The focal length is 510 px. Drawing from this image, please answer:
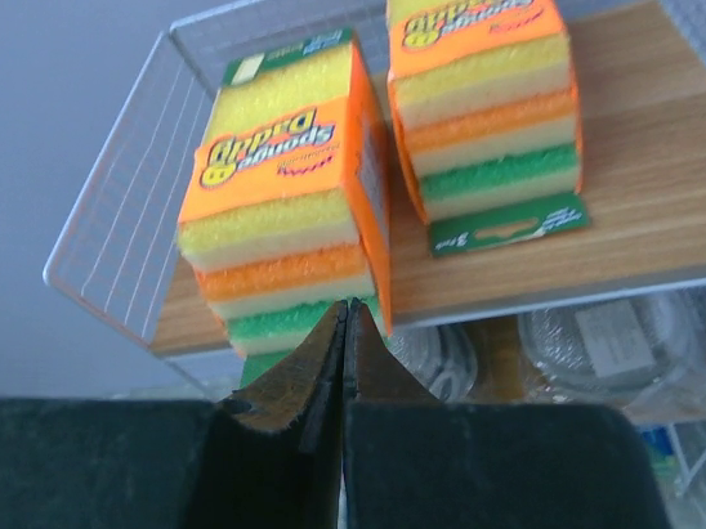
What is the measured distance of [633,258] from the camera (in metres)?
0.199

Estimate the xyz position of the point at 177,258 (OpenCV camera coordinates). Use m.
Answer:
(-0.100, -0.004, 0.291)

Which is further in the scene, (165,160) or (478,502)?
(165,160)

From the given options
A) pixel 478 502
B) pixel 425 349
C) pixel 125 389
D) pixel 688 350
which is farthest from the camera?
pixel 125 389

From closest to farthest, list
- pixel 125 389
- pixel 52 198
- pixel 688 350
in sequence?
pixel 688 350 → pixel 52 198 → pixel 125 389

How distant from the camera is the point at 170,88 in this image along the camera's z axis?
317 mm

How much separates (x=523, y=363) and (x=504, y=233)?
12.6 cm

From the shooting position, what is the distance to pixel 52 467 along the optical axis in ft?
0.106

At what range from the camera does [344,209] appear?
7.30 inches

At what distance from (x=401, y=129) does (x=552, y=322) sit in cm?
16.3

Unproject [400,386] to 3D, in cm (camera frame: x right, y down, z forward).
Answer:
(0.8, 2.1, 8.6)

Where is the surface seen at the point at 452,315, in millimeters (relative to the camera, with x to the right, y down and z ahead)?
(43, 22, 218)

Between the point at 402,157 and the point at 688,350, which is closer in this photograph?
the point at 402,157

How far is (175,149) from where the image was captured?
1.016ft

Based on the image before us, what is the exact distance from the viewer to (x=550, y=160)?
0.708 feet

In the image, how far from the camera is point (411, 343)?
329 mm

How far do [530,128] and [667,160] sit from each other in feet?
0.218

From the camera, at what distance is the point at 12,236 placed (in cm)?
52.2

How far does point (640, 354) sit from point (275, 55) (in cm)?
25.4

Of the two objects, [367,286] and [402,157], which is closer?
[367,286]

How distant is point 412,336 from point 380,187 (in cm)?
12.9

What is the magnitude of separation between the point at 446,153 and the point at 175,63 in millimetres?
205

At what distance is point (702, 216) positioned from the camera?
0.648 ft
